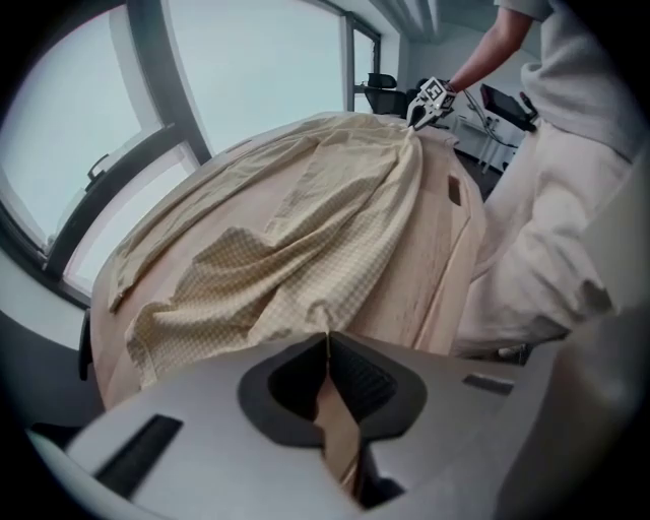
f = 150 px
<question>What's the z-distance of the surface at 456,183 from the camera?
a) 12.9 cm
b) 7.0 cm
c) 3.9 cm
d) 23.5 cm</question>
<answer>d) 23.5 cm</answer>
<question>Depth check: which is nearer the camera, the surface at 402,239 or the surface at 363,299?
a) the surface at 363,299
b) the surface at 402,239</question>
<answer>a) the surface at 363,299</answer>
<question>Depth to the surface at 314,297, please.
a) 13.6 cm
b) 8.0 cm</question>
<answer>a) 13.6 cm</answer>
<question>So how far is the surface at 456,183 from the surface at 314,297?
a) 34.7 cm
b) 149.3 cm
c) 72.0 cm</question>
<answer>a) 34.7 cm</answer>
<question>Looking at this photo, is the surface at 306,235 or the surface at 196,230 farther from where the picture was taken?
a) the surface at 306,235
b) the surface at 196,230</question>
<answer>b) the surface at 196,230</answer>
